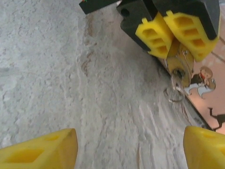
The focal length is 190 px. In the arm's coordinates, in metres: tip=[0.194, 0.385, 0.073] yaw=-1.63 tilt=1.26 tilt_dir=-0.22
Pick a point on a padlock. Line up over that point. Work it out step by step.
Padlock: at (181, 66)
Where the gripper would land: (95, 167)
Gap right in the image: about 0.030 m
Gap up in the image: about 0.047 m
Image right, in the arm's axes = (cos(yaw), sin(yaw)) = (cos(-1.63), sin(-1.63)) = (-0.059, -0.998)
Image up, in the arm's axes = (-sin(yaw), cos(yaw)) = (0.998, -0.059)
Move = gap right * image right + gap up * image up = 0.030 * (-0.059, -0.998) + 0.047 * (0.998, -0.059) = (0.045, -0.033) m
Goal = tip + move = (0.194, 0.385) + (0.045, -0.033) = (0.239, 0.352) m
Length of the move = sqrt(0.045^2 + (-0.033)^2) = 0.056 m
Lined up before the move (within 0.02 m)? 0.056 >= 0.02, so no
